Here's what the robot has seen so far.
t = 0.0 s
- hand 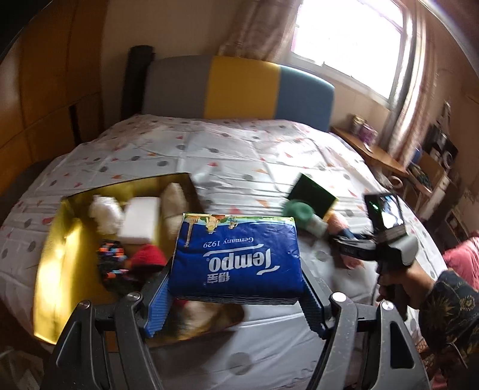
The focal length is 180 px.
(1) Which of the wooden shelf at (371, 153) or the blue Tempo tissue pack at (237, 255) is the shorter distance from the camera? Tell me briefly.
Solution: The blue Tempo tissue pack.
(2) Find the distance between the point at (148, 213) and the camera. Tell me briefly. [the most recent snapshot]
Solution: Estimated at 27.9 cm.
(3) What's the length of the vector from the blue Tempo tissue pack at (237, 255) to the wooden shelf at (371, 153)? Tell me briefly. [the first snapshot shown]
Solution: About 123.7 cm apart.
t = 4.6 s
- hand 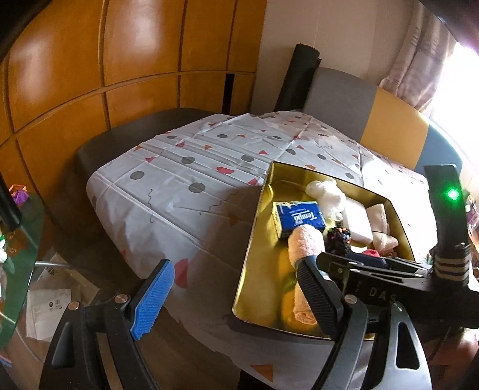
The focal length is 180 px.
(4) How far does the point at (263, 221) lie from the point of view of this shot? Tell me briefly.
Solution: Around 27.8 cm.
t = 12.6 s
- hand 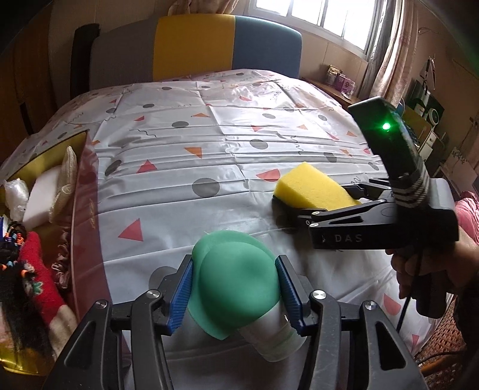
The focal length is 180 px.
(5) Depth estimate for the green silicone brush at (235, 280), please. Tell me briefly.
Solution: Around 9.3 cm.
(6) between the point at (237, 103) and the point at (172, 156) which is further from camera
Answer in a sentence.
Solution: It would be the point at (237, 103).
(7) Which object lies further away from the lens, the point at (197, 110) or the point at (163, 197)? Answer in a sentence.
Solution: The more distant is the point at (197, 110).
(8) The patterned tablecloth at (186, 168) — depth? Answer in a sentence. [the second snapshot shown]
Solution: It's roughly 36.0 cm from the lens.
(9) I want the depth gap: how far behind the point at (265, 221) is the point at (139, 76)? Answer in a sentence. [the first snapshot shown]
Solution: That's about 66.2 cm.
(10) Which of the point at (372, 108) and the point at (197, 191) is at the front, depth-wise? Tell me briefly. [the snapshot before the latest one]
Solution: The point at (197, 191).
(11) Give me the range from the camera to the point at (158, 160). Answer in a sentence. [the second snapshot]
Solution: It's 37.2 cm away.
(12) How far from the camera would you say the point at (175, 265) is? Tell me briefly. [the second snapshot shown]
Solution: Depth: 21.1 cm.
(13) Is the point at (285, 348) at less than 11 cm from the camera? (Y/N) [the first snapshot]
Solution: N
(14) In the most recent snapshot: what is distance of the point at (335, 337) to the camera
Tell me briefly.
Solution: Estimated at 4.7 cm.
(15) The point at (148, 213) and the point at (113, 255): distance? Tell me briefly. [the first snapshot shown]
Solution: Looks like 9.4 cm.
